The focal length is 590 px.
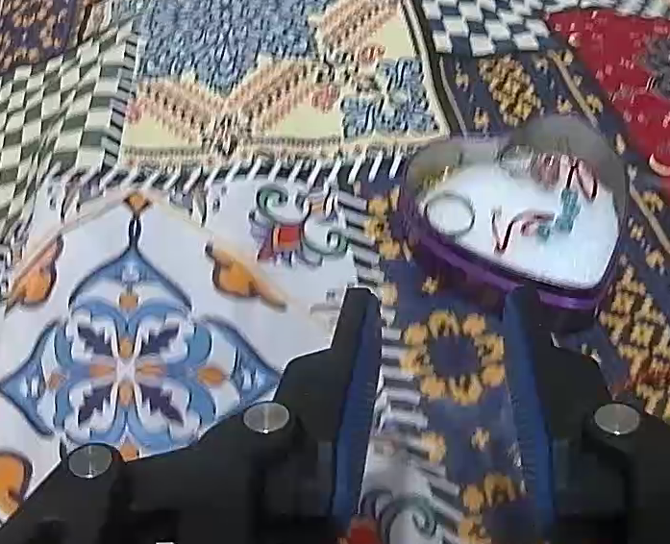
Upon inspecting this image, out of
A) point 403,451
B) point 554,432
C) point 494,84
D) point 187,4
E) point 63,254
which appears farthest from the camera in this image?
point 187,4

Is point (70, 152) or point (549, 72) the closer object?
point (70, 152)

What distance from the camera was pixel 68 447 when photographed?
177 mm

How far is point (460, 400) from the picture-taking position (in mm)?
215

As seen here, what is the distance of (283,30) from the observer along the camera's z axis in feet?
1.05

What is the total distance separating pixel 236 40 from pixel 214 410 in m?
0.21

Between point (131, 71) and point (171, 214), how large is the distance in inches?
4.31

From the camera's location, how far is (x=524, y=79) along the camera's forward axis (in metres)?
0.31

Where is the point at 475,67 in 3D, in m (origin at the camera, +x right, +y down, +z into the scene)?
(0.080, -0.118, 0.321)

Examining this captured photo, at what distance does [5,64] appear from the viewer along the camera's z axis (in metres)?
0.40

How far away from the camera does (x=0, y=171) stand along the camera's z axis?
1.035ft

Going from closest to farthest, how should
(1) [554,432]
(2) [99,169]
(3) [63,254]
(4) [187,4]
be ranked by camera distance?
(1) [554,432], (3) [63,254], (2) [99,169], (4) [187,4]

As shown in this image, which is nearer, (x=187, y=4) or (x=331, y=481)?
(x=331, y=481)

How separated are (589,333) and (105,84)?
0.28 metres

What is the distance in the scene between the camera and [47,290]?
21.8 centimetres

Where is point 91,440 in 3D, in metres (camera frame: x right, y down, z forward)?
(-0.082, 0.059, 0.182)

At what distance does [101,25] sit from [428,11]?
253 mm

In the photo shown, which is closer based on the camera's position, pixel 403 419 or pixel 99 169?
pixel 403 419

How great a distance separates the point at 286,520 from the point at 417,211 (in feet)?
0.56

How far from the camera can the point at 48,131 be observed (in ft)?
1.01

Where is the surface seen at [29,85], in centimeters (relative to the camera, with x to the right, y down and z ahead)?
(-23.3, -12.4, 38.3)

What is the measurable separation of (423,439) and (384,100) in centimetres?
17.8

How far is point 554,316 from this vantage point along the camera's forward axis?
21.7 cm
